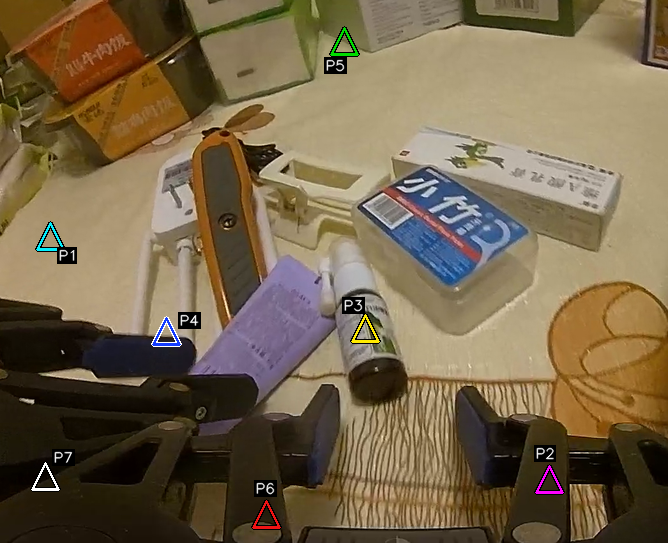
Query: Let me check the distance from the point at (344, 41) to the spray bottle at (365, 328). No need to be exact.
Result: 0.43 metres
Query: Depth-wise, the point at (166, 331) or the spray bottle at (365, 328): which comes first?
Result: The spray bottle at (365, 328)
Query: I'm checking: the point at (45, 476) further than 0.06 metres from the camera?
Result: Yes
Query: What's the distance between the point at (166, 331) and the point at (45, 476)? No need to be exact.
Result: 0.19 metres
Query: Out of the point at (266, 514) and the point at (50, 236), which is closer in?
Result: The point at (266, 514)
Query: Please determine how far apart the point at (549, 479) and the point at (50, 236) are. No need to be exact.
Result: 0.47 metres
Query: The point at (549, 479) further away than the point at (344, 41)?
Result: No
